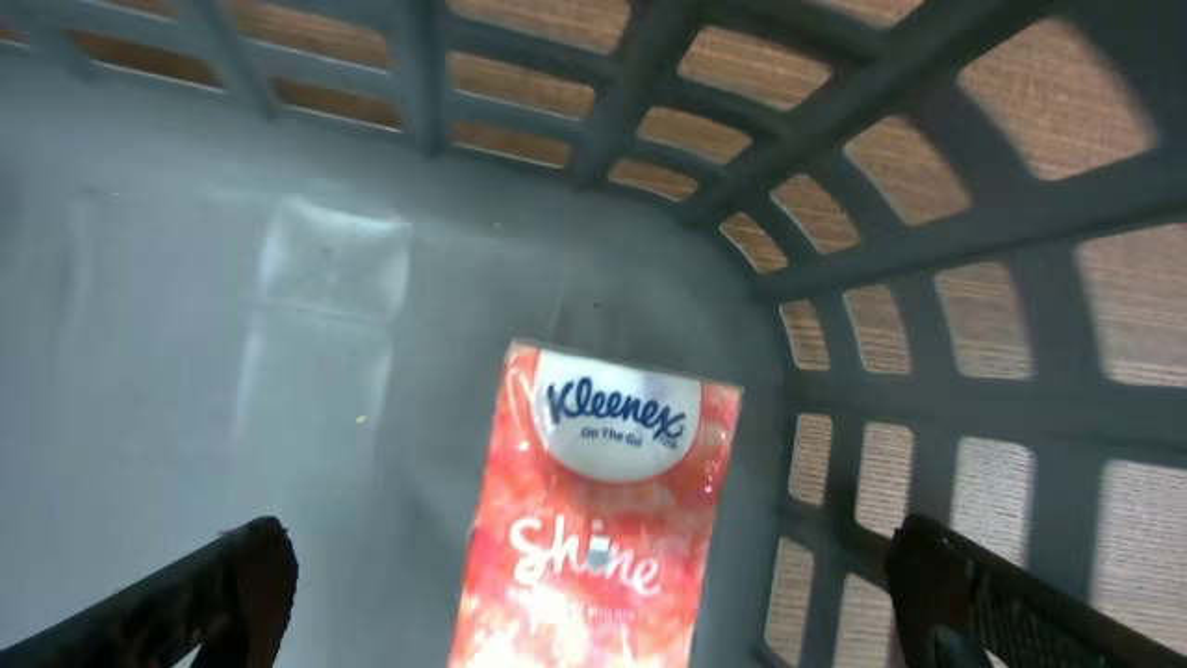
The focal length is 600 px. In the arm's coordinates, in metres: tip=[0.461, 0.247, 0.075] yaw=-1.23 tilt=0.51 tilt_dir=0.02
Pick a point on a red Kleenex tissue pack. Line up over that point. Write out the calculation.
Red Kleenex tissue pack: pixel (603, 427)
Where the gripper would land: (569, 507)
Offset right in the picture ≈ 0.007 m
Offset up in the picture ≈ 0.016 m
Picture right, in the arm's axes = (cos(yaw), sin(yaw)) = (cos(-1.23), sin(-1.23)) = (0.334, -0.942)
Picture up, in the arm's axes = (-sin(yaw), cos(yaw)) = (0.942, 0.334)
Move = offset right × picture right + offset up × picture up = 0.007 × (0.334, -0.942) + 0.016 × (0.942, 0.334) = (0.017, -0.001) m
New position = tip + move = (0.461, 0.247) + (0.017, -0.001) = (0.478, 0.246) m
Length of the move = √(0.017² + (-0.001)²) = 0.017 m
Lined up to begin with (within 0.02 m)? 0.017 < 0.02, so yes
